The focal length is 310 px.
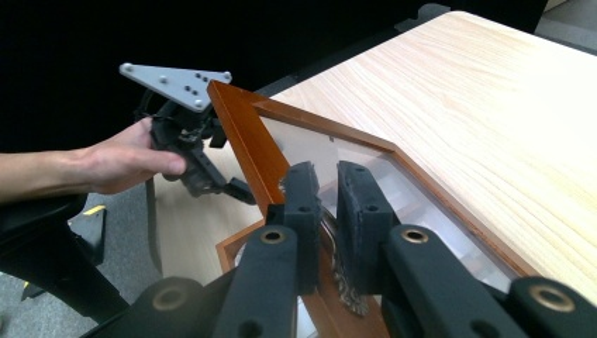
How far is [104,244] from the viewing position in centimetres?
136.5

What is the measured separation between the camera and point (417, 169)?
12.01 inches

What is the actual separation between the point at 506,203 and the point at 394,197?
0.119 m

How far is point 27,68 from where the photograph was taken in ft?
2.267

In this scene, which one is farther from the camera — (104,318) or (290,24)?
(290,24)

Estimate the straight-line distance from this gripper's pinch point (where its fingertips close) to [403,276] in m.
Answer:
0.053

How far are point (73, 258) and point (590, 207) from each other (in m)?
0.604

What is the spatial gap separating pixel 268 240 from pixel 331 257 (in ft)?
0.118

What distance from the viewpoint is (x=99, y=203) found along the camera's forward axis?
5.128 ft

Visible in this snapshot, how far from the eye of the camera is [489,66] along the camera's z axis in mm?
431

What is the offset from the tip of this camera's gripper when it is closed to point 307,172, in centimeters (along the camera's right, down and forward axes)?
(-0.5, -0.5, -0.5)

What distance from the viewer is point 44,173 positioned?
315mm

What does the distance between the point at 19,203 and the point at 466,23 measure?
0.692 m

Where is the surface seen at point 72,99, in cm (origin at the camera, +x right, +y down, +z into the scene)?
(-57.5, -17.7, 77.5)

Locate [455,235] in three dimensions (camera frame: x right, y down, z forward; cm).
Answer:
(12.9, 5.5, 25.0)

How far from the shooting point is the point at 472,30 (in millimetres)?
498

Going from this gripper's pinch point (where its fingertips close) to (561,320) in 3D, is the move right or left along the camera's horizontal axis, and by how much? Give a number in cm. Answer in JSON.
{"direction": "right", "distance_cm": 3.4}

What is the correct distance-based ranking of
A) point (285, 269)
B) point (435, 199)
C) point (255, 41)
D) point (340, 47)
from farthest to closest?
point (340, 47)
point (255, 41)
point (435, 199)
point (285, 269)

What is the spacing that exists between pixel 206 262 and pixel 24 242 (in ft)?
0.706

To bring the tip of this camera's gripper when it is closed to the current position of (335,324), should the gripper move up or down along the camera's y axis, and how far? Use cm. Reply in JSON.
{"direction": "down", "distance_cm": 3.5}

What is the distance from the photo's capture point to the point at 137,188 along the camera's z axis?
1.554 m

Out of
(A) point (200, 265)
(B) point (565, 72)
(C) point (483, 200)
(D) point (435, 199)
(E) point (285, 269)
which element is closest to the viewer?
(E) point (285, 269)

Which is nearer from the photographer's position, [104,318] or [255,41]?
[104,318]

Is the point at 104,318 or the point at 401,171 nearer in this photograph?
the point at 401,171

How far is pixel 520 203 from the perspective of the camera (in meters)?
0.294

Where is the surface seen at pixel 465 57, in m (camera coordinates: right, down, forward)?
(0.252, -0.168, 0.458)

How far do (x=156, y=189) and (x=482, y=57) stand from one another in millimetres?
517
